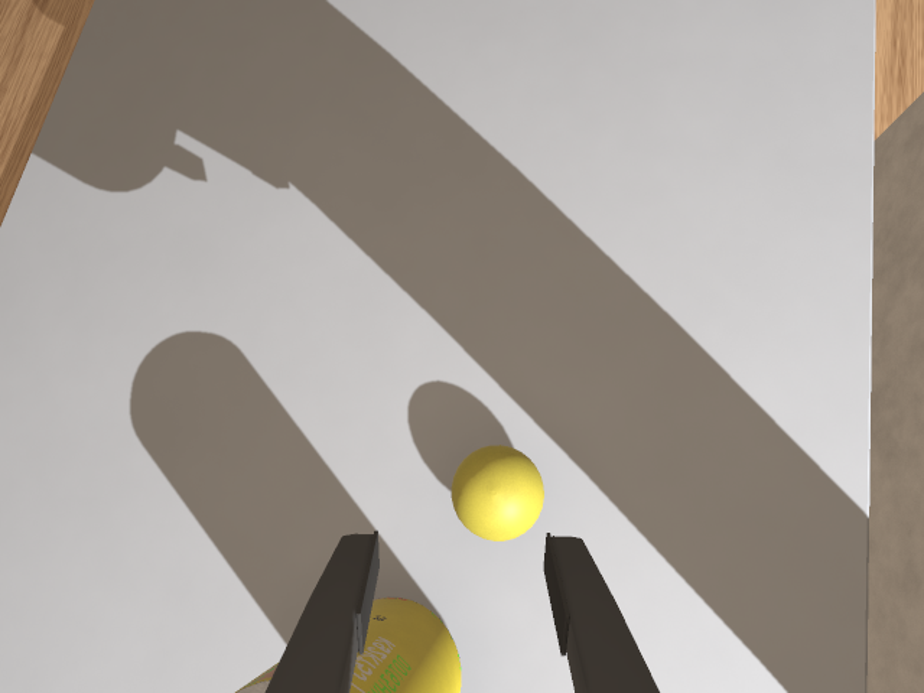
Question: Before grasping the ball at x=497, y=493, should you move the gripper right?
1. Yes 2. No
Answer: 1. Yes

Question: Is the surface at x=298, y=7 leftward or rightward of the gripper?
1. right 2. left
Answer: 2. left

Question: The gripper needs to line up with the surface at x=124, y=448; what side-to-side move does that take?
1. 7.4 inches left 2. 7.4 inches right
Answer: 1. 7.4 inches left

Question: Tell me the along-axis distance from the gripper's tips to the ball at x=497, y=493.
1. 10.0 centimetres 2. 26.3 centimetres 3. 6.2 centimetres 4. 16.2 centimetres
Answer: 1. 10.0 centimetres

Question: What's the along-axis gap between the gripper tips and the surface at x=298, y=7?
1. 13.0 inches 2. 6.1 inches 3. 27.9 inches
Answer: 1. 13.0 inches

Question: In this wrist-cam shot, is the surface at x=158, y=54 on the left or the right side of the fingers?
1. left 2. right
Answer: 1. left

